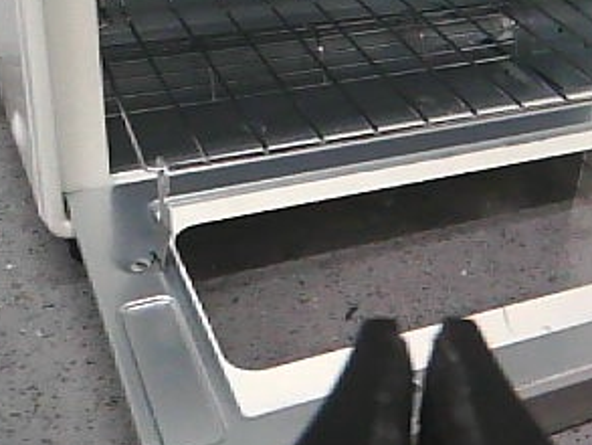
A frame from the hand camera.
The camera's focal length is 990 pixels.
what depth is the point at <498, 296> at
A) 0.426 meters
B) 0.242 meters
C) 0.137 meters
D) 0.750 meters
Answer: A) 0.426 meters
The point at <180, 330> — depth?
A) 0.234 meters
B) 0.354 meters
Answer: B) 0.354 meters
The point at <340, 263> or the point at <526, 31>, which one's closer?
A) the point at <526, 31>
B) the point at <340, 263>
Answer: B) the point at <340, 263>
Between the point at <241, 395> and the point at <130, 255>, which is further from where the shot was taken?
A) the point at <130, 255>
B) the point at <241, 395>
Answer: A) the point at <130, 255>
